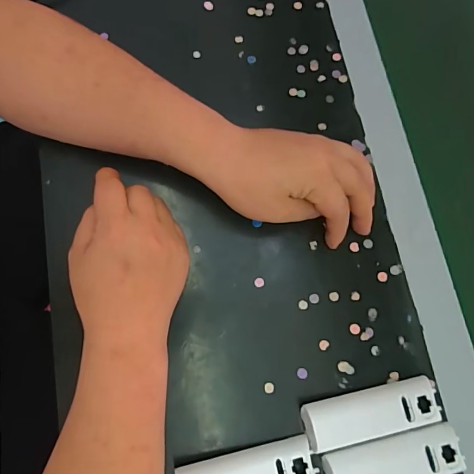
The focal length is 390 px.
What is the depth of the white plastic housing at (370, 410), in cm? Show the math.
Opposite edges: (304, 431), (436, 398)
Actual size ≈ 10.5 cm
Size in pixels = √((436 - 304)² + (431 - 398)²) = 136 px
Distance from the camera = focal length · actual size / size in pixels = 390 · 10.5 / 136 = 30.1 cm
